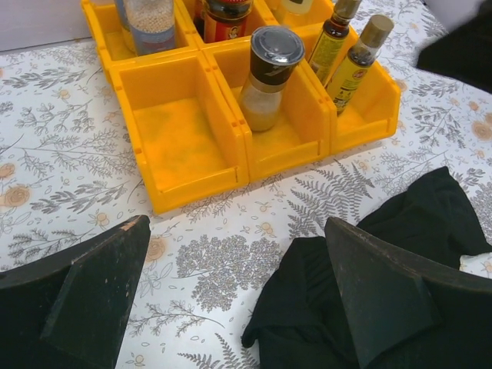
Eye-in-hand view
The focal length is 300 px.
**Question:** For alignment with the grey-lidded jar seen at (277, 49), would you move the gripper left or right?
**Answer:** right

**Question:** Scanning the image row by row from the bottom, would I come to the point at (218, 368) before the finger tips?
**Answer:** yes

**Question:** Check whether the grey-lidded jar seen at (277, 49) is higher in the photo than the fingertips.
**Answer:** yes

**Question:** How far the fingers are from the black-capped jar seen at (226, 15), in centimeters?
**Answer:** approx. 33.5 centimeters

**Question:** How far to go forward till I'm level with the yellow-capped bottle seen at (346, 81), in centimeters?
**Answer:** approx. 29.3 centimeters

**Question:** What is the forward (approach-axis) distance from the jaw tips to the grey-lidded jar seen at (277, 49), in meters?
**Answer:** approx. 0.248 meters

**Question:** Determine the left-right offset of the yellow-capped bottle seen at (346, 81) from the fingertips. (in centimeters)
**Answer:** 14.5 centimeters right

